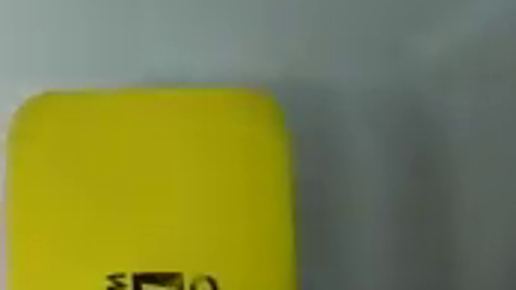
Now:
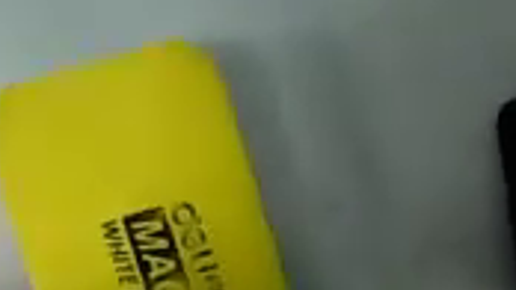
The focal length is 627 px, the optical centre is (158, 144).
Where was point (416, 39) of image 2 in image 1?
[485, 117]
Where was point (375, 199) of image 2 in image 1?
[412, 287]
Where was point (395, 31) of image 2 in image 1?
[464, 104]
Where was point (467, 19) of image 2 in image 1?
out of view
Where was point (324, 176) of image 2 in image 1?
[362, 254]
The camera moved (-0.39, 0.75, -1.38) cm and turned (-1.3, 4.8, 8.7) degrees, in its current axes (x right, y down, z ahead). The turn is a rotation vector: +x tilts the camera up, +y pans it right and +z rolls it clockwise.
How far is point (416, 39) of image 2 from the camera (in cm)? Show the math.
In image 1: (485, 117)
Lens distortion: too large to triangulate
Depth ≈ 16.2 cm
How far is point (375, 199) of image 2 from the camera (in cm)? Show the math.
In image 1: (412, 287)
Lens distortion: too large to triangulate
Depth ≈ 15.4 cm
